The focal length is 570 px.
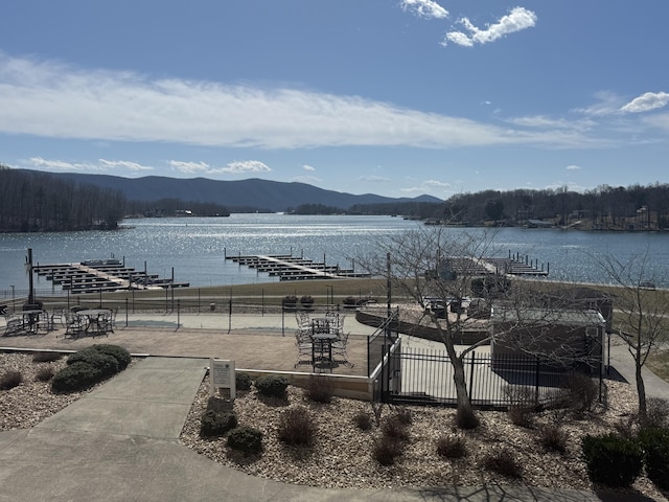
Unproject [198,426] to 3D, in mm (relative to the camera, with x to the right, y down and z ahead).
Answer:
(-3065, 3934, 12758)

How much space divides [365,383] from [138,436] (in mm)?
5592

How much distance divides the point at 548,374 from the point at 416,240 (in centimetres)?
700

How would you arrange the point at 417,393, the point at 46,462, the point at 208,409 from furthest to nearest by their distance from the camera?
the point at 417,393
the point at 208,409
the point at 46,462

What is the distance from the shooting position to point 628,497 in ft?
34.3

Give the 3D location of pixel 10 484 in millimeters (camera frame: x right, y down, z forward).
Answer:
(-5792, 4182, 10164)

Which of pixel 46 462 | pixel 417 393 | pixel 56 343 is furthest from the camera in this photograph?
pixel 56 343

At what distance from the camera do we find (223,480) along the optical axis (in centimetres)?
1065

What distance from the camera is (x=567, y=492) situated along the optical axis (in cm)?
1064

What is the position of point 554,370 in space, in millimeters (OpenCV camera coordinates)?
(7618, 4144, 19656)

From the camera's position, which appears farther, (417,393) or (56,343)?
(56,343)

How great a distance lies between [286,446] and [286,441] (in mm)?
95

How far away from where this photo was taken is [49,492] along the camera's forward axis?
32.7 ft

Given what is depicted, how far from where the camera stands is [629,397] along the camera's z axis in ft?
55.2

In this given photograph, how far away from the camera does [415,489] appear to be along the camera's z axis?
10586 millimetres

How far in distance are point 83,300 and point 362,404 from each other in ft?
98.9

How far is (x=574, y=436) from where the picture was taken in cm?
1283

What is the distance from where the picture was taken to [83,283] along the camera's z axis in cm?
7575

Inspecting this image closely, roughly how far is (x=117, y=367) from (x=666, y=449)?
43.8 ft

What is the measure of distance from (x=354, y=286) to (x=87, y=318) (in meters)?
26.9

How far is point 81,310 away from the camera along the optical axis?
25109mm

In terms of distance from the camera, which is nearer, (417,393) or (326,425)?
(326,425)
